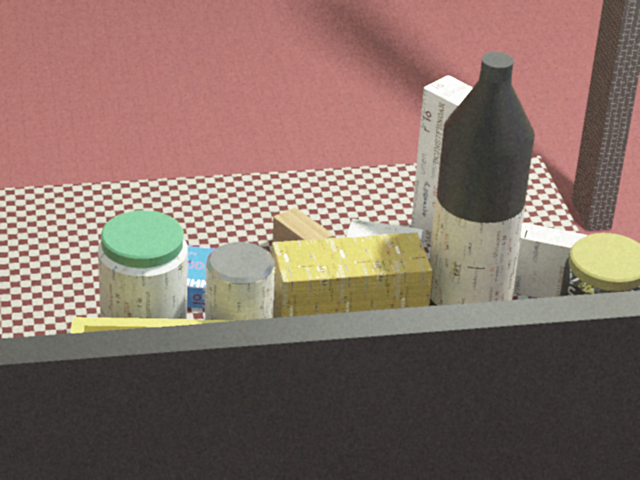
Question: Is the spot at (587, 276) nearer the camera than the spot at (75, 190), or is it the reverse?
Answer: spot at (587, 276)

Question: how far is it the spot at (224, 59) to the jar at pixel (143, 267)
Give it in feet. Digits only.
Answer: 6.2

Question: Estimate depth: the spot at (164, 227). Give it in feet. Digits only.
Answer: 5.4

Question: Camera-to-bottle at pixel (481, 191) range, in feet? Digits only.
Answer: 5.4

